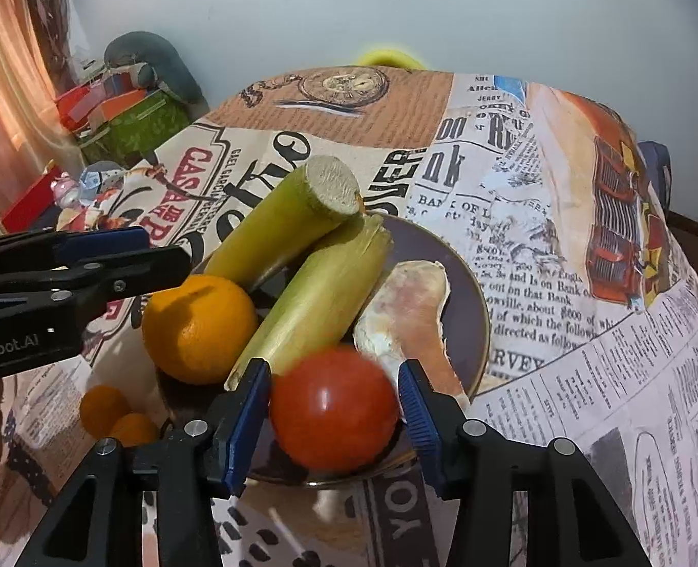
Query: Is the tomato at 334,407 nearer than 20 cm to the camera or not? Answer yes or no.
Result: Yes
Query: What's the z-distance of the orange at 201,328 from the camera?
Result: 13.4 cm or so.
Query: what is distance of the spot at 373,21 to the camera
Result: I'd estimate 84.1 cm.
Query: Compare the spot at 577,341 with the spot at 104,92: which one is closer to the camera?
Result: the spot at 577,341
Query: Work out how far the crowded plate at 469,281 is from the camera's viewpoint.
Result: It's roughly 17.8 cm from the lens.
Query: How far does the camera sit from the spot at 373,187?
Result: About 28.1 cm.
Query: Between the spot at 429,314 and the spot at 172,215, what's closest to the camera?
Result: It looks like the spot at 429,314 is nearer.
